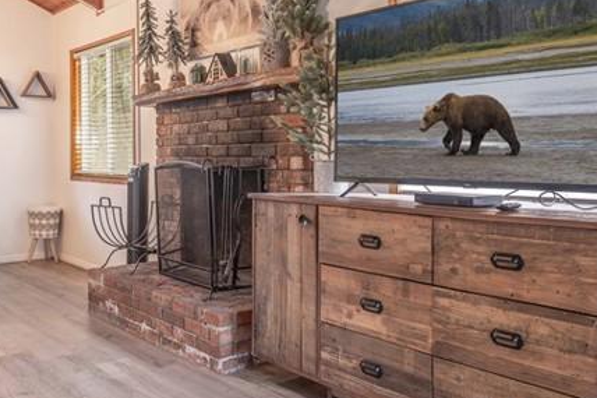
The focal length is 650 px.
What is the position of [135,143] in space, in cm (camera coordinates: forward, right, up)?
(498, -130, 45)

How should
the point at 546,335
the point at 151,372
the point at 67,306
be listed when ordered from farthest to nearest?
the point at 67,306
the point at 151,372
the point at 546,335

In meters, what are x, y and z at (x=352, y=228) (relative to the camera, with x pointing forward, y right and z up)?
(2.62, 0.20, -0.11)

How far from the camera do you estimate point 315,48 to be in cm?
337

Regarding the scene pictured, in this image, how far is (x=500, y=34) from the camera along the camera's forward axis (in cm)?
235

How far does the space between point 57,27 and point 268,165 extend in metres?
3.50

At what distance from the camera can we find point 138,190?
4683mm

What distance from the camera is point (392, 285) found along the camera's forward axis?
8.18 feet

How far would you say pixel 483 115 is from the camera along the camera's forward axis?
2.39 m

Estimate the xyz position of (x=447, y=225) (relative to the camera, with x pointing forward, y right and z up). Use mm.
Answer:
(2322, 494, -84)

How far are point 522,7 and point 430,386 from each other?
4.42 ft

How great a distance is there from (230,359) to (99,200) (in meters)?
2.73

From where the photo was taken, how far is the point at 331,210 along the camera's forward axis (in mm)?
2699

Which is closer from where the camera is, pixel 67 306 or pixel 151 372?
pixel 151 372

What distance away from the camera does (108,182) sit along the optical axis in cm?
536

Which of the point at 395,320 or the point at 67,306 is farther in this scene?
the point at 67,306

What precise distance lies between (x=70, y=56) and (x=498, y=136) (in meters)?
4.65

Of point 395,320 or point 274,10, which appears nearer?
point 395,320

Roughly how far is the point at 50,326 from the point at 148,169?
137cm

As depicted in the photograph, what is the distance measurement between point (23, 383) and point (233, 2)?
2.50 meters

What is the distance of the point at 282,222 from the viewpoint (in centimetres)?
292

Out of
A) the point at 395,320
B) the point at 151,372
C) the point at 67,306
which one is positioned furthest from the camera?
the point at 67,306

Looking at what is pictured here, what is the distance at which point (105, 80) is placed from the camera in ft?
18.0
